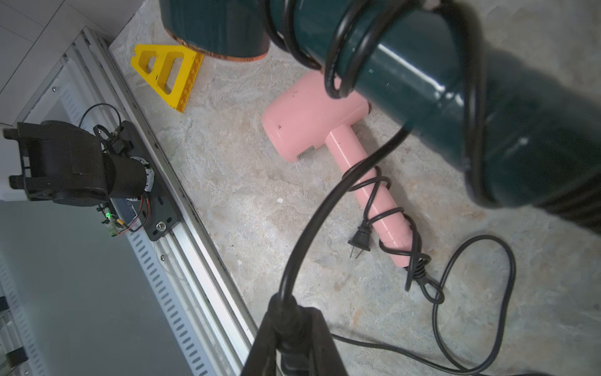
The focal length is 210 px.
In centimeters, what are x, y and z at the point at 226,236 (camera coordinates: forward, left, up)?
(33.5, 10.3, -5.6)

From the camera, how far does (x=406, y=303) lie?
26.5 centimetres

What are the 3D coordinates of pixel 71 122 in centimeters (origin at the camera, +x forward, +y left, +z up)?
(42.7, 44.5, 14.7)

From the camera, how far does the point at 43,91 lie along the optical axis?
0.450 meters

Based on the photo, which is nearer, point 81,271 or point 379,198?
point 379,198

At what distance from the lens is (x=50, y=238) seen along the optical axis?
44.2 cm

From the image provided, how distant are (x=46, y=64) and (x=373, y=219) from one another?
0.685m

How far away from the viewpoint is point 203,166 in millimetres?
348

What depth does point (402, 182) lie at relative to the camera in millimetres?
267

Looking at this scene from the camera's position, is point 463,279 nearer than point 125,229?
Yes

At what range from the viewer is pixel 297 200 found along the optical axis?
0.304 m

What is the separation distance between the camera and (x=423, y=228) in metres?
0.261

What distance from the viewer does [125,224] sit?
376 millimetres

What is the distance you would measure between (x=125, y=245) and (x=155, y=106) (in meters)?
0.242

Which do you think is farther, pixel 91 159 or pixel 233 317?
pixel 233 317

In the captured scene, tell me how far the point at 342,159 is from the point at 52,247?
60.9 centimetres

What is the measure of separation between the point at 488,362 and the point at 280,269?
0.263 meters

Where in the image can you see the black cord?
(312, 221)
